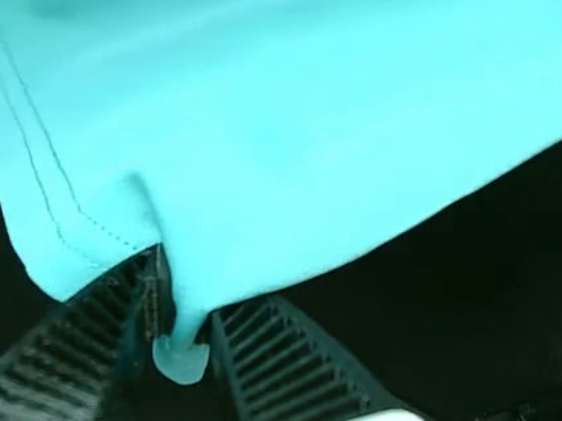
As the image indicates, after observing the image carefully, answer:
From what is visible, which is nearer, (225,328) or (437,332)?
(225,328)

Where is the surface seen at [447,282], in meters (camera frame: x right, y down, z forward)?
(0.071, 0.031, 0.267)

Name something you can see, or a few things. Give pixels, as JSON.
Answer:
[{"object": "turquoise shirt", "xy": [324, 72]}]

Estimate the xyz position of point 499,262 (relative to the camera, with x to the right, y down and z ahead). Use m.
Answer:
(0.092, 0.022, 0.265)

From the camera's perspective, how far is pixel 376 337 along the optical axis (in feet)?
0.90

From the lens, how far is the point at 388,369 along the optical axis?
11.05 inches

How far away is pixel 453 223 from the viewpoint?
25.8 centimetres

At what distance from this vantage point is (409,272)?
0.869 ft

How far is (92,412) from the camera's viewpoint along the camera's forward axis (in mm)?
83

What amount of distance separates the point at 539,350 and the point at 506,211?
0.07 m

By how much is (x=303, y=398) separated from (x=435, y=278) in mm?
187

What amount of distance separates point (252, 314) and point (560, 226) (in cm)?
19.3

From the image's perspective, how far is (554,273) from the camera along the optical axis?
0.27 metres

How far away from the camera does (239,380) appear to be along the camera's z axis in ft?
0.31

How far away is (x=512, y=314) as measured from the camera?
273mm

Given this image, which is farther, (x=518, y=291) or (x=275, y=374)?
(x=518, y=291)

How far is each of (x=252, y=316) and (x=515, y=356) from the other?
206 mm
